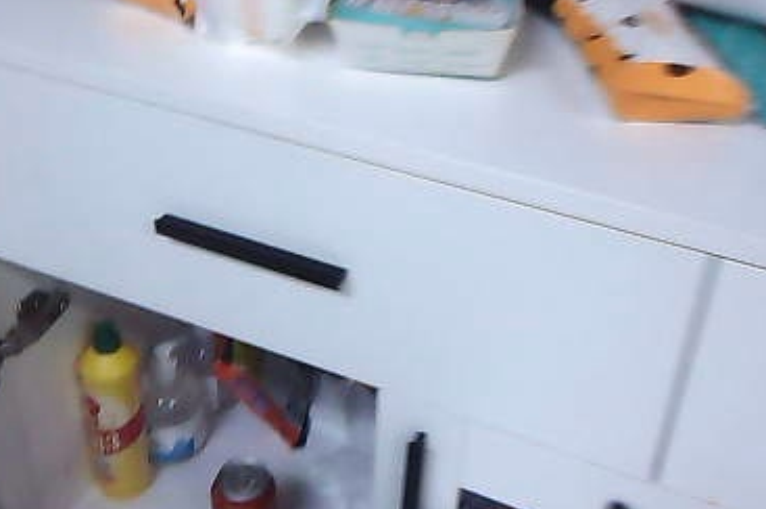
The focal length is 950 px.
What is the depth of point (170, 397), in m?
1.088
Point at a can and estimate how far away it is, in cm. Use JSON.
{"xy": [245, 489], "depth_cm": 97.1}
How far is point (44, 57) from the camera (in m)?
0.676
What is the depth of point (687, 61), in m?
0.600
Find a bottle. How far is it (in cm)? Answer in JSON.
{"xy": [107, 364], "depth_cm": 98.5}
